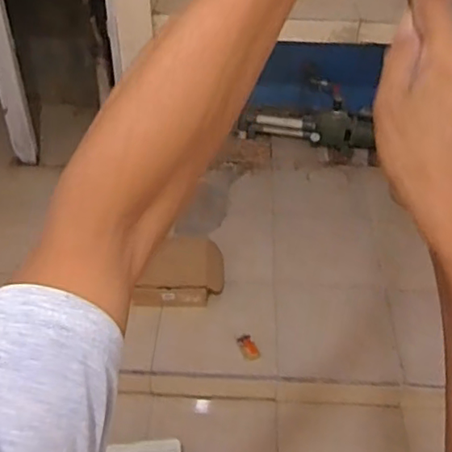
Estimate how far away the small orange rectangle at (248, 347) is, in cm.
191.7
